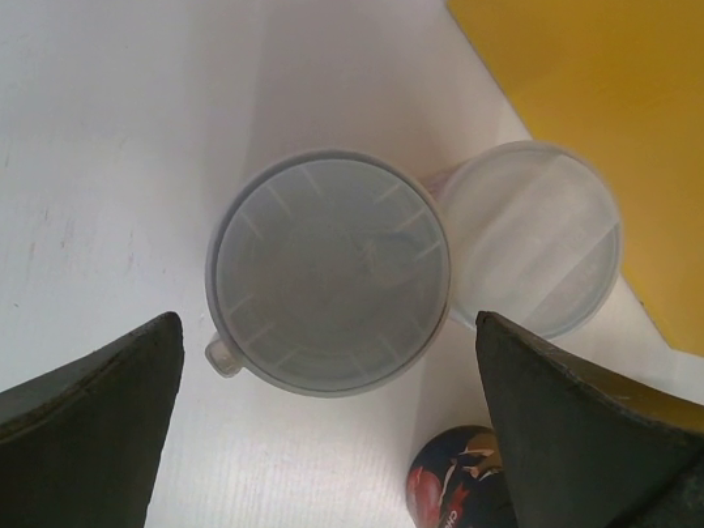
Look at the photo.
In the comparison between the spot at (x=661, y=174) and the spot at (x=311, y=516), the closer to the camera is the spot at (x=661, y=174).
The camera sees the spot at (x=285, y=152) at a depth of 26.8 centimetres.
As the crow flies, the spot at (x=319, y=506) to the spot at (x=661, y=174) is 23.9 centimetres.
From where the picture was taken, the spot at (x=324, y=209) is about 13.1 centimetres away.
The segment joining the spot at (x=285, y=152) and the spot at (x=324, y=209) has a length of 14.7 centimetres.
